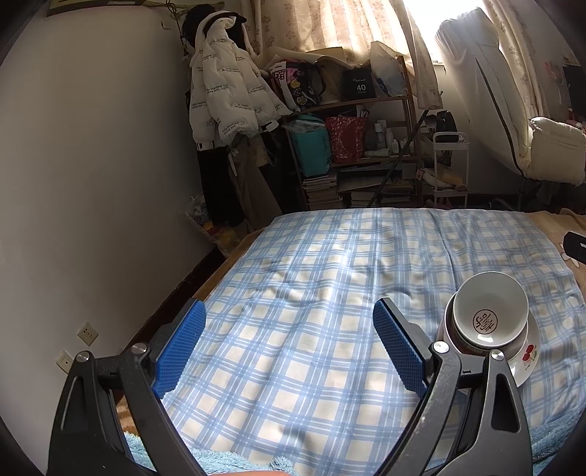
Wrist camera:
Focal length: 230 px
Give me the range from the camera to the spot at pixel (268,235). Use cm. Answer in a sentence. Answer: The range from the camera to the spot at pixel (268,235) is 69.3 centimeters.
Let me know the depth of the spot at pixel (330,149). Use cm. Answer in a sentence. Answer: The z-distance from the camera to the spot at pixel (330,149) is 111.8 centimeters.
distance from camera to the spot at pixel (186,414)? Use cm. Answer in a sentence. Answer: Seen from the camera, the spot at pixel (186,414) lies at a depth of 23.8 centimeters.
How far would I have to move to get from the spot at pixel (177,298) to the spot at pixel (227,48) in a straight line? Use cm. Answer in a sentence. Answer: The vector from the spot at pixel (177,298) to the spot at pixel (227,48) has a length of 134.7 centimeters.
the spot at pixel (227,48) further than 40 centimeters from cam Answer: Yes.
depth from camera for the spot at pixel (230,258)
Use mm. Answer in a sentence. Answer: The range from the camera to the spot at pixel (230,258) is 718 millimeters.
